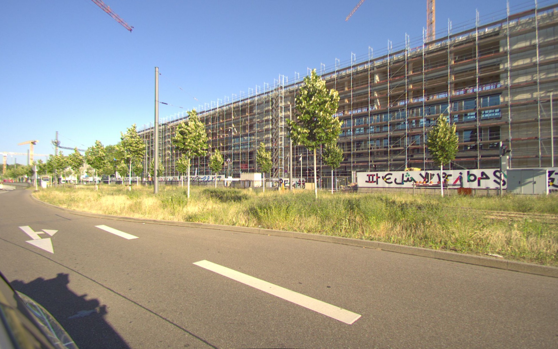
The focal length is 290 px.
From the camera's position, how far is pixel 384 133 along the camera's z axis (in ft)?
150

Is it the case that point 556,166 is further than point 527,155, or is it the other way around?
point 527,155

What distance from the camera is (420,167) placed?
41.7 metres

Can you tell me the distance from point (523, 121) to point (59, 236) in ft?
141

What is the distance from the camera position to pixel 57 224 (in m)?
9.53

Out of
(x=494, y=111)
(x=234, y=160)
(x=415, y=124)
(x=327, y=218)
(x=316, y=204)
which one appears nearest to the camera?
(x=327, y=218)

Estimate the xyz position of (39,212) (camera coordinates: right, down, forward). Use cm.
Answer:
(-1096, 174, 1348)

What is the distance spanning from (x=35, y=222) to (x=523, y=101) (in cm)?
4551

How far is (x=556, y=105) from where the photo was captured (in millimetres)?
32002

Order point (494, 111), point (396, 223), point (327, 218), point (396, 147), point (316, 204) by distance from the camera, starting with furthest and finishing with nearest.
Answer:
1. point (396, 147)
2. point (494, 111)
3. point (316, 204)
4. point (327, 218)
5. point (396, 223)

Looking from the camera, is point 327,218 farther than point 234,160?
No

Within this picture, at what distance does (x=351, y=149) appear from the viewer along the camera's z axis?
47.4 meters

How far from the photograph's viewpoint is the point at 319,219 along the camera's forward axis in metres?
8.45

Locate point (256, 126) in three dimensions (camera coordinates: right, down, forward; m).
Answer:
(-4.30, -10.58, 67.03)

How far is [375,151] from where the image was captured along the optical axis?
44711mm

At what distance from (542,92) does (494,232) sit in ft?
125

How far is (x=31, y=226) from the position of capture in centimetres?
939

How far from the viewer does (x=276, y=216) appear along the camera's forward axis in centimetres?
816

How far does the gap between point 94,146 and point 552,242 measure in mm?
36813

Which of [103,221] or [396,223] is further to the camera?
[103,221]

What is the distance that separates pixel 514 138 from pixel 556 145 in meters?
3.75

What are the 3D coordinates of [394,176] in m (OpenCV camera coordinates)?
(15.49, 0.39, 37.46)

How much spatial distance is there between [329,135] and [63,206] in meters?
13.3
